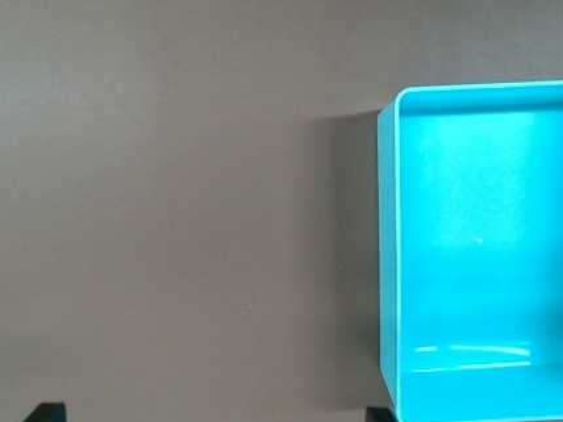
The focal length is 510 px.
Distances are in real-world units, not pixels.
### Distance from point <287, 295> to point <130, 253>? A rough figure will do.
Approximately 18 cm.

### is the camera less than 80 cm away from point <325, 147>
Yes.

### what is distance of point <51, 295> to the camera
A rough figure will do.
Approximately 55 cm.

